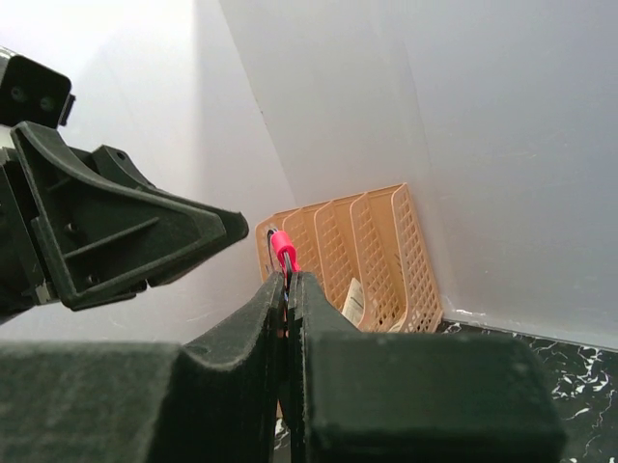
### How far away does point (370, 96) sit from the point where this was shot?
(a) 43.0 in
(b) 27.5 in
b

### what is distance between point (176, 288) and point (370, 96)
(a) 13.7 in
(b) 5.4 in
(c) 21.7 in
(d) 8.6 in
c

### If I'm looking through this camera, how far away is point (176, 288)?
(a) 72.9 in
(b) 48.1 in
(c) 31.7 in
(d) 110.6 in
c

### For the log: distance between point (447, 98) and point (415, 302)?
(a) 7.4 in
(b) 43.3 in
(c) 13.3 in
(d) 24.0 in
c

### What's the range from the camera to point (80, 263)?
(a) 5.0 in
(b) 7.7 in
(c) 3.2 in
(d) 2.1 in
b

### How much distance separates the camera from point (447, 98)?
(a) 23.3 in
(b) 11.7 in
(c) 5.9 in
a

